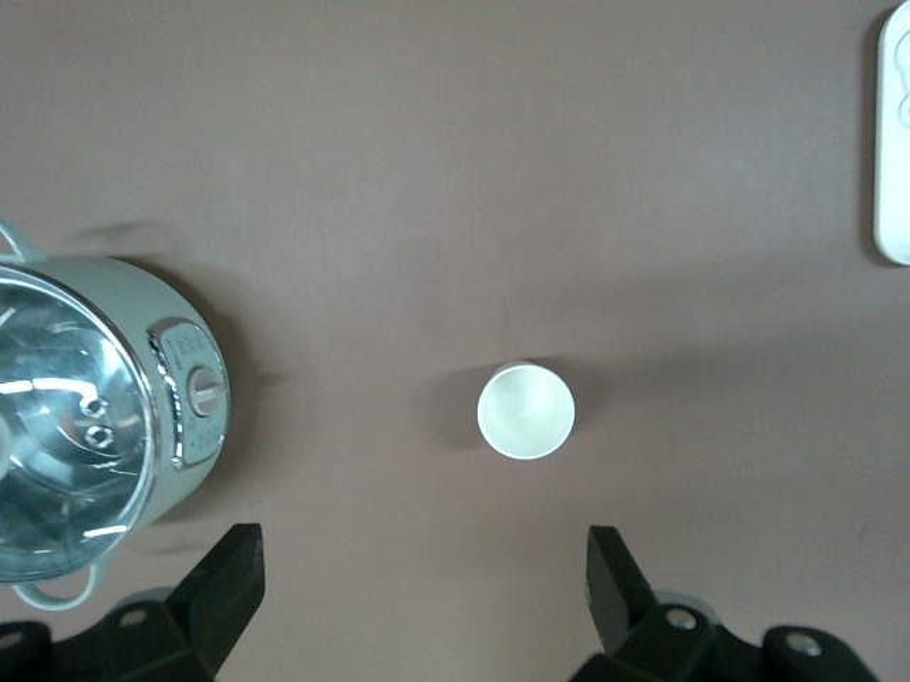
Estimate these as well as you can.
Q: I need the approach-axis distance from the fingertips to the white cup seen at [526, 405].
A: Around 35.4 cm.
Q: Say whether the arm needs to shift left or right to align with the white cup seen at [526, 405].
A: Right.
